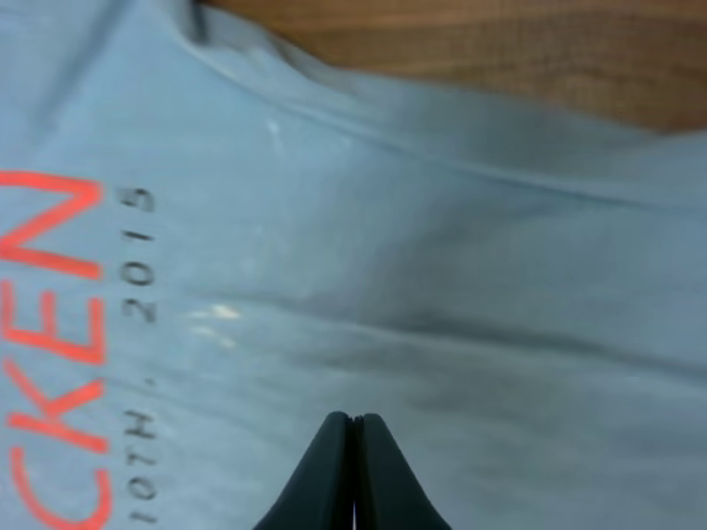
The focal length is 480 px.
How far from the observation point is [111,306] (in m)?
0.211

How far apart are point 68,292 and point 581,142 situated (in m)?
0.219

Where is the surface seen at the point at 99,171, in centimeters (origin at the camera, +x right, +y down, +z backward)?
(-10.7, -4.0, -20.0)

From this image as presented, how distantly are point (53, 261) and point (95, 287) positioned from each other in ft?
0.076

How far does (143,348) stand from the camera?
21.1 cm

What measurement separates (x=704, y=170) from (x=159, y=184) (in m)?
0.197

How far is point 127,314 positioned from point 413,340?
12.6cm

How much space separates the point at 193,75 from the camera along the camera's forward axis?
0.604 feet

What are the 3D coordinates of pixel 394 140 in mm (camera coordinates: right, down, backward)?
(15, -45, -173)

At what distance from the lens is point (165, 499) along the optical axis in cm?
22.5

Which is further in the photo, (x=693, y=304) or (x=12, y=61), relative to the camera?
(x=12, y=61)

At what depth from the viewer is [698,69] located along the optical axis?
0.488ft

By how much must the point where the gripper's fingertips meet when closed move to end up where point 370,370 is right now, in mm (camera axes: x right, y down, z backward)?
(7, 7, -95)

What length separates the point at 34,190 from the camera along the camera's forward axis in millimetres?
209

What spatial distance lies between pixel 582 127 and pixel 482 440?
12.0 centimetres

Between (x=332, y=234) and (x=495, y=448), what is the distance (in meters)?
0.104

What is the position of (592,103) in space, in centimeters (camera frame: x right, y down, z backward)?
(7.9, -5.3, -15.7)

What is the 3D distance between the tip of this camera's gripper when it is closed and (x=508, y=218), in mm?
105

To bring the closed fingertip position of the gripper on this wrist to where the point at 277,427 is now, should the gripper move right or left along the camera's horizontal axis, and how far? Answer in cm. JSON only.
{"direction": "left", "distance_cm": 3.2}

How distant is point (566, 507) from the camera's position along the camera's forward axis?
0.183m

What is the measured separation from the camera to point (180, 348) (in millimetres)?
207

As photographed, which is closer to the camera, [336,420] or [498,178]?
[336,420]

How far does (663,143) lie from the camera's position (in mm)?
154

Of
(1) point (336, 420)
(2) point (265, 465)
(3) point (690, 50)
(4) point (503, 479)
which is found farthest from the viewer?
(2) point (265, 465)

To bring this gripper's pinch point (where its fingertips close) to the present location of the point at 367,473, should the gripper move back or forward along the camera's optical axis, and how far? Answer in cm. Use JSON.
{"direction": "back", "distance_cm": 2.7}

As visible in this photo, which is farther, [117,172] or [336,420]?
[117,172]

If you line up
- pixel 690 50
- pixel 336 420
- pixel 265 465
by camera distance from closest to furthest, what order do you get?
pixel 336 420
pixel 690 50
pixel 265 465
